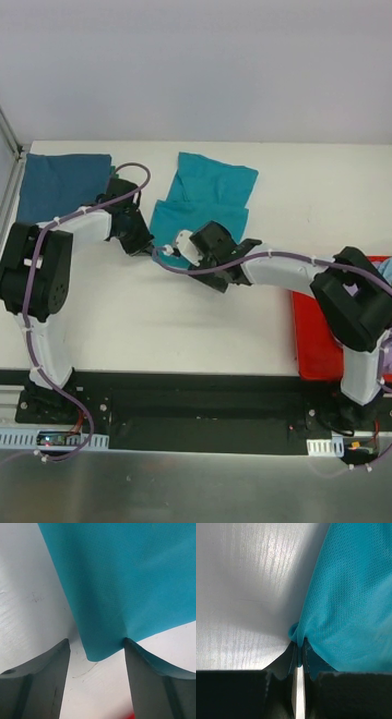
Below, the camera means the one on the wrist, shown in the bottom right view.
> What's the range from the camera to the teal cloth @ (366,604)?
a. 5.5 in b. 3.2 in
a
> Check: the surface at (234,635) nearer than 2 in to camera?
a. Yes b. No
b
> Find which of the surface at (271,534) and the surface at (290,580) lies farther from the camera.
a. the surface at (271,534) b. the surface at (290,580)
b
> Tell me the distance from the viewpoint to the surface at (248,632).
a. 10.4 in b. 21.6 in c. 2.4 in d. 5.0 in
d
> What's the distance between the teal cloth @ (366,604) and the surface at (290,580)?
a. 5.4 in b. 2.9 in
b
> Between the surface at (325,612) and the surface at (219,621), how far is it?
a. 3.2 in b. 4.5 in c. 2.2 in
a
